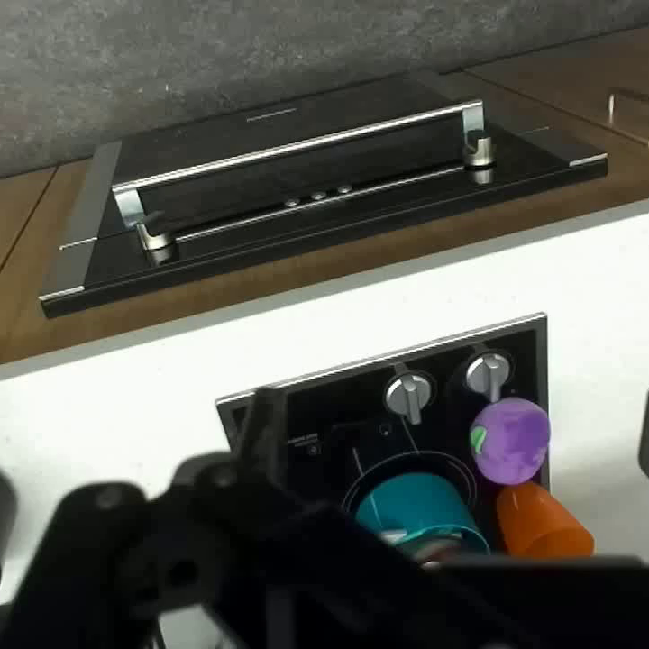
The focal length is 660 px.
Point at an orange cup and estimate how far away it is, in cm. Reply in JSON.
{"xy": [544, 534], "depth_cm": 60.4}
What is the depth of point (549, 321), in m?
0.583
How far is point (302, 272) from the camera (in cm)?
61.9
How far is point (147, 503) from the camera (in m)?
0.112
